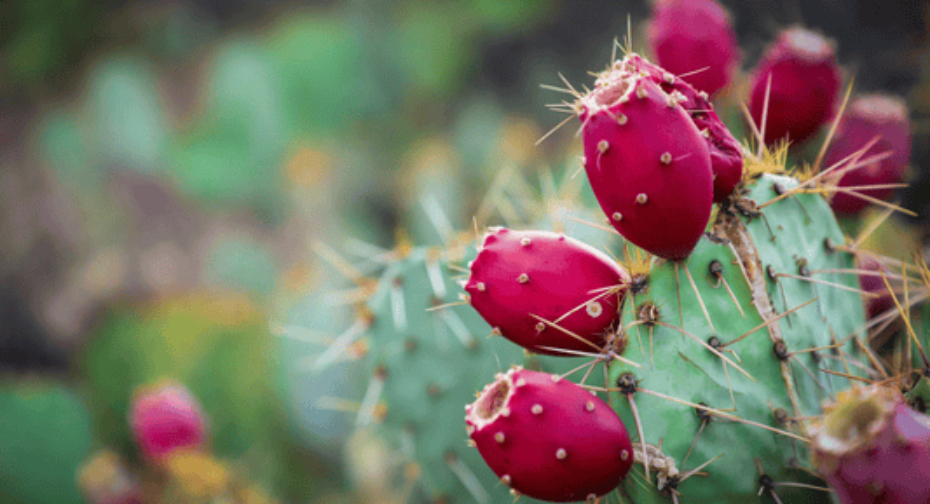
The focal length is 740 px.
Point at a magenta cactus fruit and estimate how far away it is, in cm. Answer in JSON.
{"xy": [646, 161], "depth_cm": 22.8}
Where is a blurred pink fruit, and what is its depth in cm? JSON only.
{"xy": [794, 86], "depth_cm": 33.9}
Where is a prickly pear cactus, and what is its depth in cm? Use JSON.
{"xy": [740, 353], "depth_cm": 27.3}
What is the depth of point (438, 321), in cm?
46.1
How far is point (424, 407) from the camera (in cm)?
45.2
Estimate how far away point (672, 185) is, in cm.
23.1
